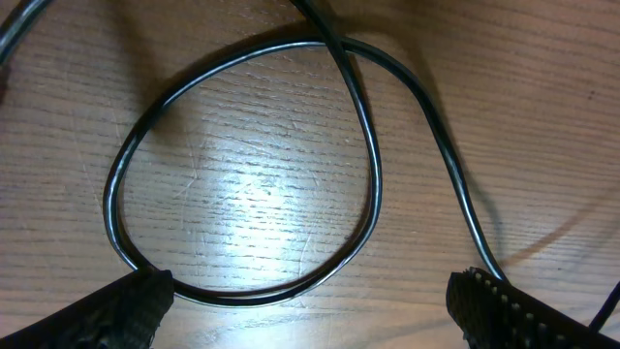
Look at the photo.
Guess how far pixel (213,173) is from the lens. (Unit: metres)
0.129 metres
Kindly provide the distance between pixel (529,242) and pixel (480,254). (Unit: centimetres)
3.6 centimetres
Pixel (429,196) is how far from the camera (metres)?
0.154 metres
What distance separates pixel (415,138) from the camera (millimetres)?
137 millimetres
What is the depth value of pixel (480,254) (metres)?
0.175 metres
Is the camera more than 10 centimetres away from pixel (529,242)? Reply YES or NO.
YES
